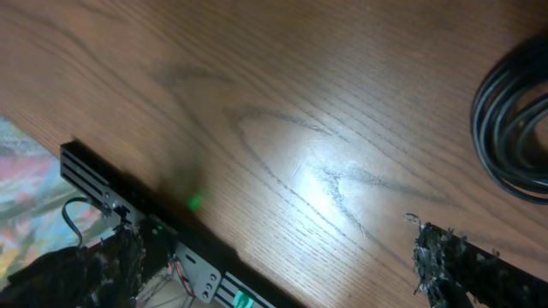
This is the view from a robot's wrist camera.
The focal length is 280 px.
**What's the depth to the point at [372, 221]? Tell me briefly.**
252mm from the camera.

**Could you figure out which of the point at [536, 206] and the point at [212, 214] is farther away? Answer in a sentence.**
The point at [212, 214] is the more distant one.

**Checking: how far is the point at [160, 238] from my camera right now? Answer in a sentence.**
It's about 338mm away.

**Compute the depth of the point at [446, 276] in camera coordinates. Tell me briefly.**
Roughly 80mm.

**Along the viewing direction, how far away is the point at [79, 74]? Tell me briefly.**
Somewhere near 361mm.

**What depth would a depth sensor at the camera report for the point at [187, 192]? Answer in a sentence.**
It's 344mm away.

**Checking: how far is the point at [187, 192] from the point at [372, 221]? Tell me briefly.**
roughly 217mm

